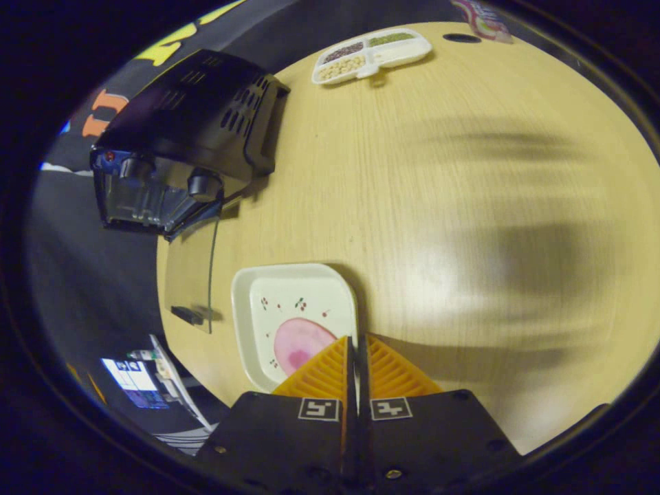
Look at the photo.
Estimate the camera's range to pixel (327,318).
(a) 16.3 cm
(b) 28.3 cm
(c) 85.0 cm
(d) 49.0 cm
(a) 16.3 cm
Measure how much further back pixel (212,287) is relative to pixel (269,147).
(a) 7.7 cm
(b) 5.0 cm
(b) 5.0 cm
Pick the farther one: pixel (278,283) or pixel (472,383).
(a) pixel (472,383)
(b) pixel (278,283)
(b) pixel (278,283)
Is pixel (335,316) at less than 24 cm from the camera?
(a) Yes
(b) No
(a) Yes
